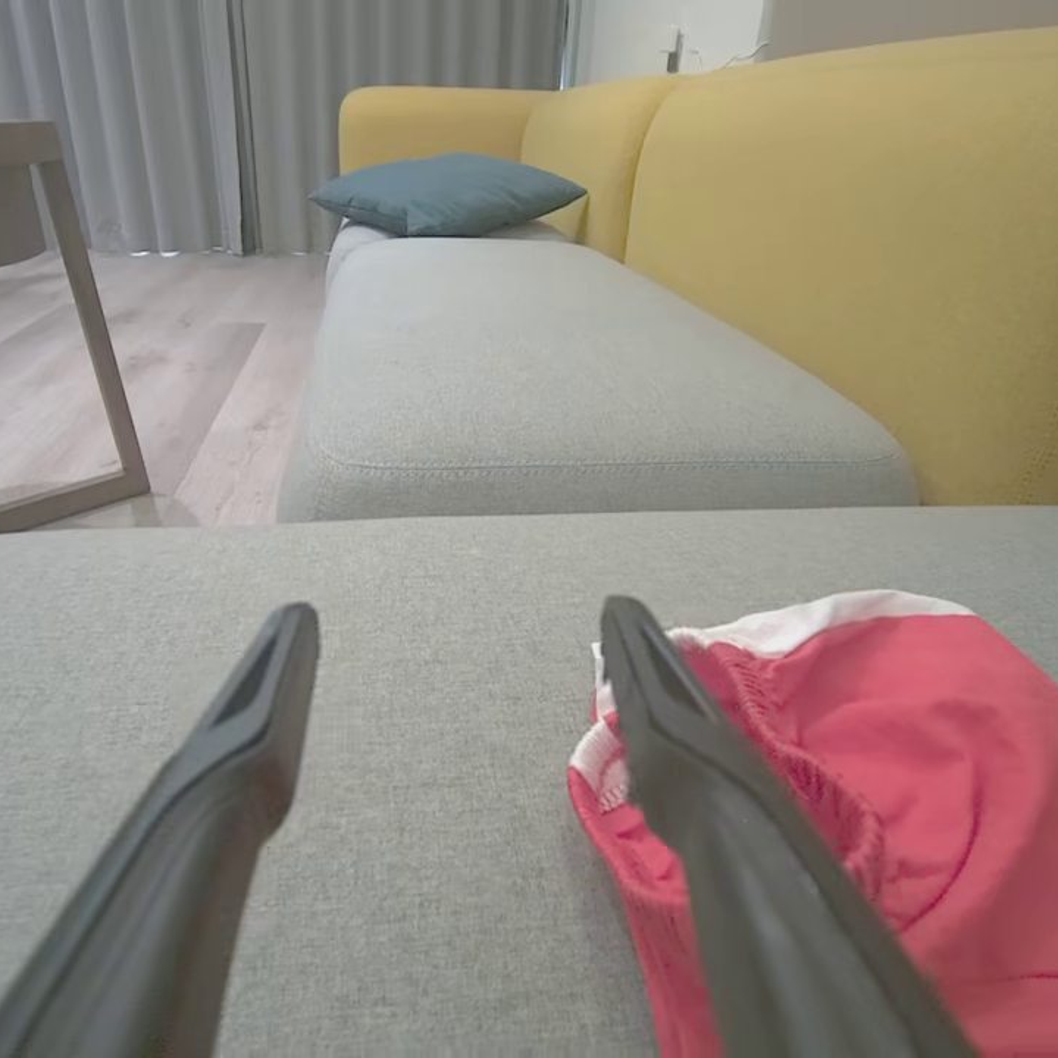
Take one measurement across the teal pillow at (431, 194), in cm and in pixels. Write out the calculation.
Physical size: about 64.1 cm
Edges: (312, 194), (584, 194)
Size in the image = 584 - 312 = 272 px
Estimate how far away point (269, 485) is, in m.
1.270
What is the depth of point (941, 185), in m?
0.641
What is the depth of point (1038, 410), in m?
0.565
